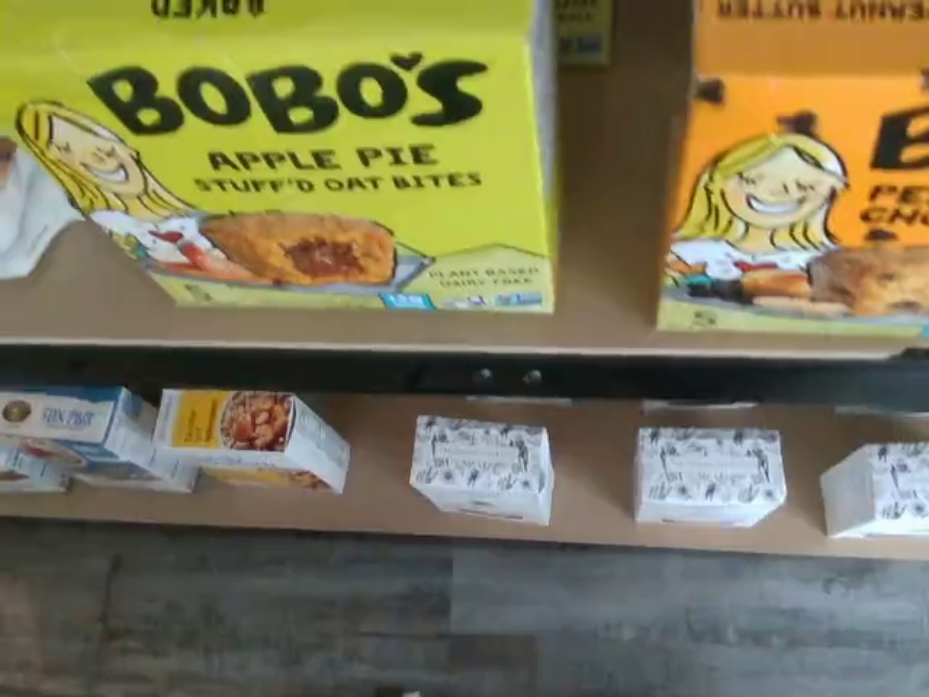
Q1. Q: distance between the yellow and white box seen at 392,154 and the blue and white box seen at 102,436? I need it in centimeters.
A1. 66.9 centimetres

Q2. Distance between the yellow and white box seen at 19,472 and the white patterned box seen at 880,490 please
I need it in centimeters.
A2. 83.2 centimetres

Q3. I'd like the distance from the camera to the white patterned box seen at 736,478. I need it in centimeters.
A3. 74.9 centimetres

